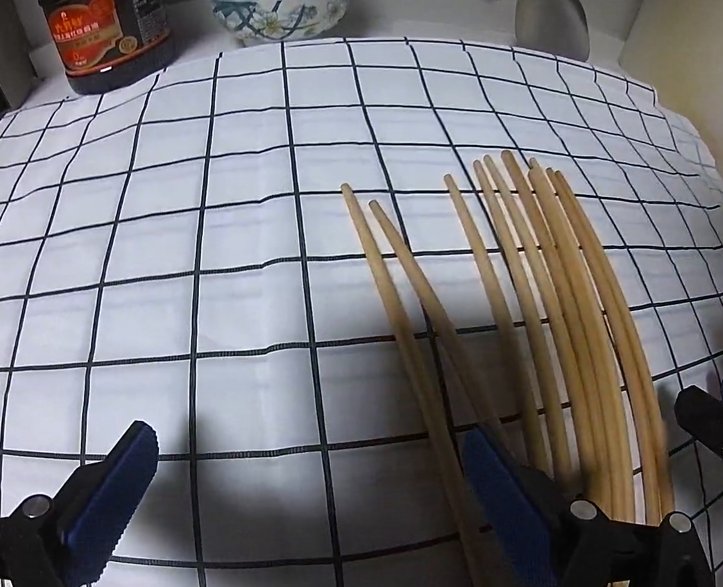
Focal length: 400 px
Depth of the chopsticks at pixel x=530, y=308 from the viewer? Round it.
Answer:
7 inches
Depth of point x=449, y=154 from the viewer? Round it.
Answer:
9 inches
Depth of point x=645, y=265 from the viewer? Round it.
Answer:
8 inches
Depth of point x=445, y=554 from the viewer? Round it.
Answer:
4 inches
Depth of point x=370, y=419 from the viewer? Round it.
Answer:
5 inches
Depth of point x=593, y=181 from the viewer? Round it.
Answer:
9 inches
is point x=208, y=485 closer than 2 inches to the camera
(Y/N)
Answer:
N
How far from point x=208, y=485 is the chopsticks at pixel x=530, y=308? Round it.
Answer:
6 inches
